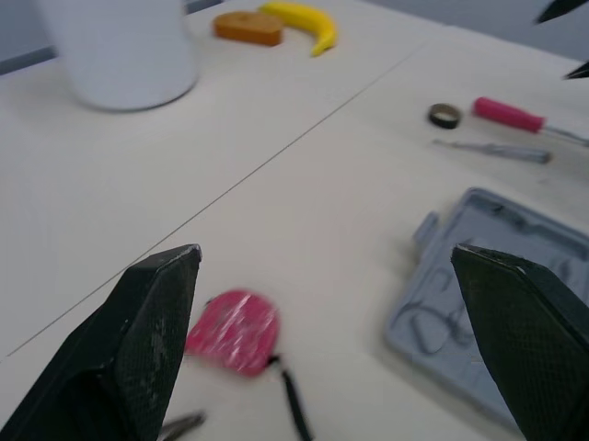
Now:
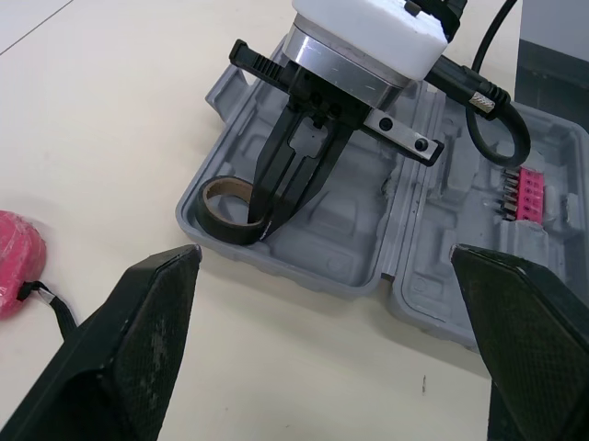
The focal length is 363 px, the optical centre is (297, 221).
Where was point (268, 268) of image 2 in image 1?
[453, 391]
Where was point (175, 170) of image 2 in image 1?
[374, 286]
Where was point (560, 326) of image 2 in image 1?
on the gripper
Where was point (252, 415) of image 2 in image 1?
out of view
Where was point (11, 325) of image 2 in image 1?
[255, 385]
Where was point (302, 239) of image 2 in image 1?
[482, 371]
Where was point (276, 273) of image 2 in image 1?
[459, 397]
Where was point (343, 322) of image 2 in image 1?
out of view
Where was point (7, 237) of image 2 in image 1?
[265, 317]
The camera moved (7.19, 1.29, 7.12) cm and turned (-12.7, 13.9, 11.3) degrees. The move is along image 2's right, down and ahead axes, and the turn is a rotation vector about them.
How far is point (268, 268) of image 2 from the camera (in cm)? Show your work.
Same point in image 1: (453, 391)
Lens distortion: small
With the camera's turn undone = (453, 391) rotated by (12.7, -13.9, -11.3) degrees = (369, 272)
Shift in x = 369 - 268 = 101 px
Pixels from centre = 369 - 297 = 72 px
Depth = (focal length * move right - pixels from centre * move ahead) / shift = (363 * 7.19 - 72 * 7.12) / 101 = (2609.97 - 512.64) / 101 = 2097.33 / 101 = 20.8 cm
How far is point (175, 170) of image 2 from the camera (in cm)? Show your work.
Same point in image 1: (374, 286)
Lens distortion: small
With the camera's turn undone = (374, 286) rotated by (12.7, -13.9, -11.3) degrees = (288, 197)
Shift in x = 288 - 175 = 113 px
Pixels from centre = 288 - 297 = -9 px
Depth = (focal length * move right - pixels from centre * move ahead) / shift = (363 * 7.19 - (-9) * 7.12) / 113 = (2609.97 - (-64.08)) / 113 = 2674.05 / 113 = 23.7 cm
